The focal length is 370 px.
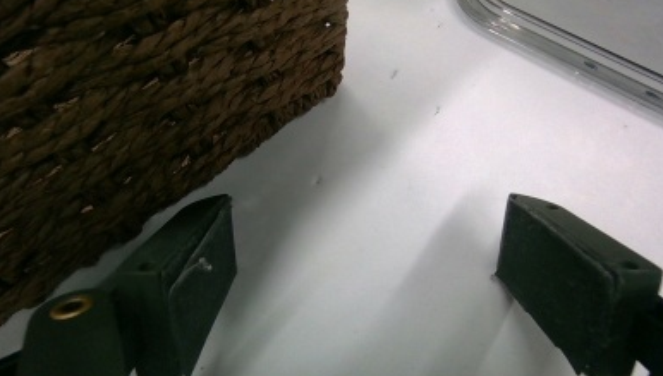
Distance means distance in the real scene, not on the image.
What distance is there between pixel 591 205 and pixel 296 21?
10.3 cm

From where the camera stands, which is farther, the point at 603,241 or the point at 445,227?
the point at 445,227

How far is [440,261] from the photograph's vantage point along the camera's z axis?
10.4 centimetres

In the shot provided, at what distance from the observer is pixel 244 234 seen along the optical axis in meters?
0.107

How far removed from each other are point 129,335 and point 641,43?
0.651 ft

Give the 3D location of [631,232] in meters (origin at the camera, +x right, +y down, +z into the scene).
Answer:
(0.088, 0.013, 0.108)

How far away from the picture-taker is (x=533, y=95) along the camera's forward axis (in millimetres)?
135

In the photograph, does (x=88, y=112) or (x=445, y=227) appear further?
(x=445, y=227)

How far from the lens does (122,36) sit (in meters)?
0.071

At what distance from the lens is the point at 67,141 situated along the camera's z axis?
75 mm

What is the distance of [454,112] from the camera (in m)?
0.131

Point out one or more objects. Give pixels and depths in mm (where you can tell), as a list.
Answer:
- brown wicker basket (97, 100): 75 mm
- clear lid (588, 40)

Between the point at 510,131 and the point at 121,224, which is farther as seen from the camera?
the point at 510,131

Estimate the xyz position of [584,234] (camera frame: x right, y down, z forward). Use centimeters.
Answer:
(4.8, 0.9, 7.0)

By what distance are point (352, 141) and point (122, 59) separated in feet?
0.232

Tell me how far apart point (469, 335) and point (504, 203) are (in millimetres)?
42

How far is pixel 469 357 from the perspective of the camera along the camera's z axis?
91 millimetres

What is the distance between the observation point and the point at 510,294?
0.099m
